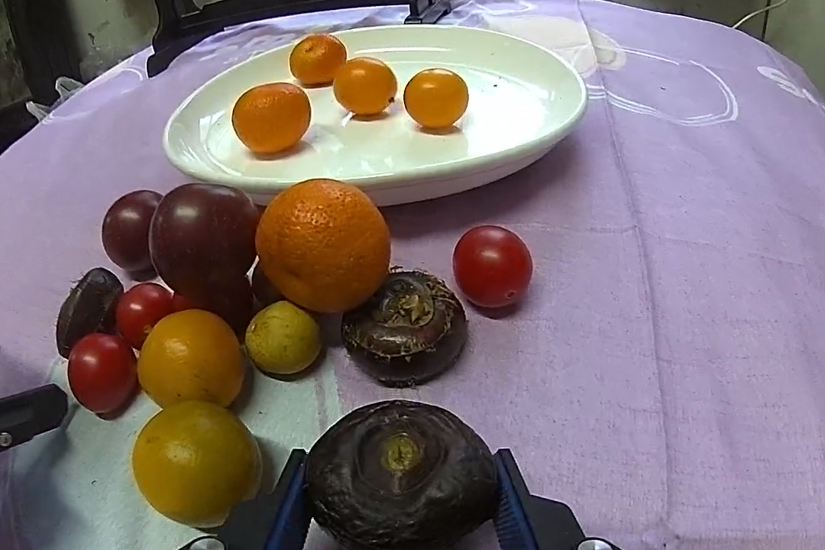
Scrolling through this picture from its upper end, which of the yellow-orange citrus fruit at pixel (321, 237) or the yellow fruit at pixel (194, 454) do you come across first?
The yellow-orange citrus fruit.
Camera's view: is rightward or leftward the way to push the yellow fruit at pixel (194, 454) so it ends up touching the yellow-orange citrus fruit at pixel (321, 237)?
Rightward.
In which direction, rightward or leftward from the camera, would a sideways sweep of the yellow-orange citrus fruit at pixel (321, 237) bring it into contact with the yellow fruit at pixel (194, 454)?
Leftward.
